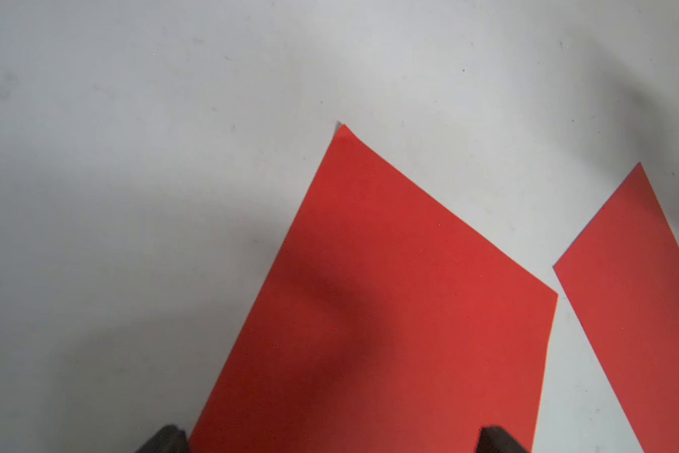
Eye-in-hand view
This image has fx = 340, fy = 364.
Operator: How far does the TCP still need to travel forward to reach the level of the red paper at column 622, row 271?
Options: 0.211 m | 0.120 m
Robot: 0.120 m
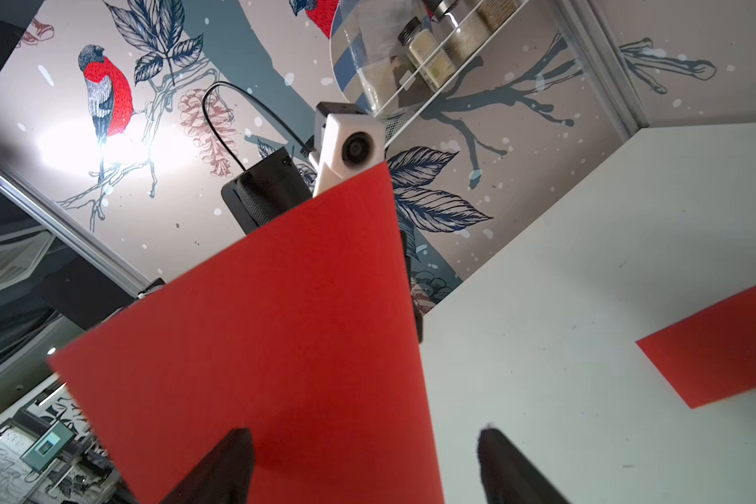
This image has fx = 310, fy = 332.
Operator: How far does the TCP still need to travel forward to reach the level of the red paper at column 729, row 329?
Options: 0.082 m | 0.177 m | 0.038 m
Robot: 0.177 m
